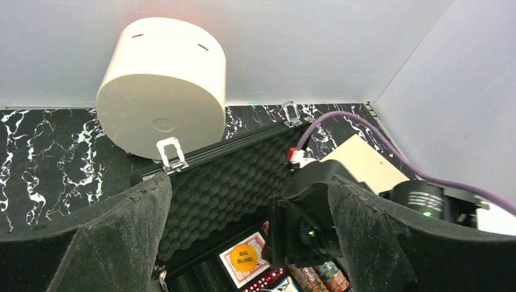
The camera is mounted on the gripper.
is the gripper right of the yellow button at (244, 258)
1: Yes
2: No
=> 1
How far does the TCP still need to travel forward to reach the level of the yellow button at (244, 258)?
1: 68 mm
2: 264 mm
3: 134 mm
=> 1
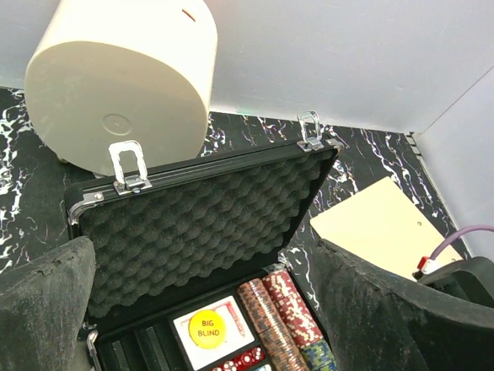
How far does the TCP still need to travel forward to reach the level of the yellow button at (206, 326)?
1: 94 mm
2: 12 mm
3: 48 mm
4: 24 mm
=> 1
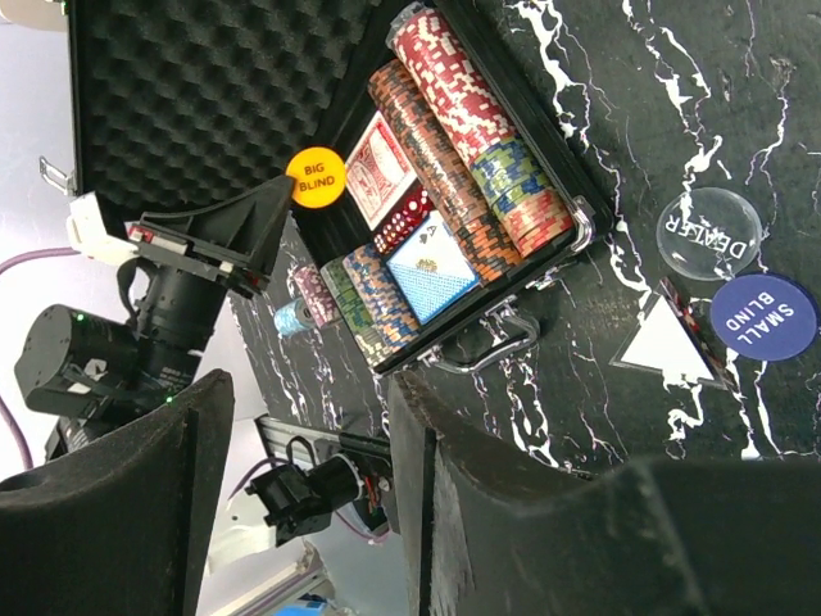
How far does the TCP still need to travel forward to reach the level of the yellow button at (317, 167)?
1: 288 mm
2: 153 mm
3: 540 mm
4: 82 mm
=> 1
